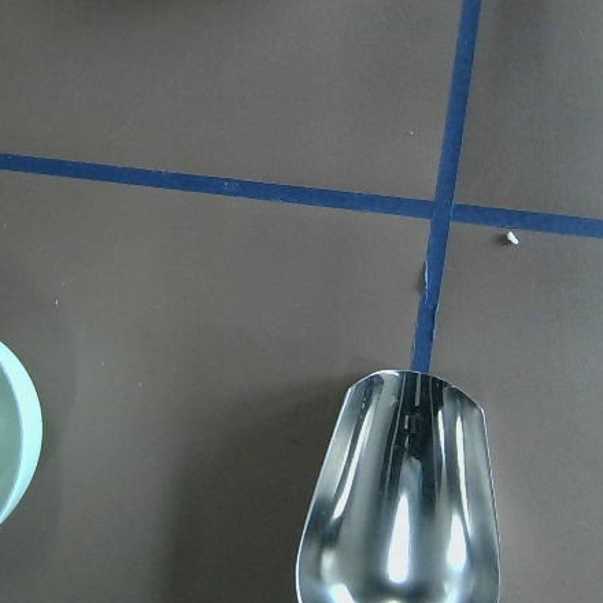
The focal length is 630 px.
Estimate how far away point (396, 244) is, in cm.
35.2
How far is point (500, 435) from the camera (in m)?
0.34
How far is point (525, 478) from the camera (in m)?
0.34
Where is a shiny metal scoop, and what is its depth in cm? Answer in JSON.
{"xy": [399, 543], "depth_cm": 31.6}
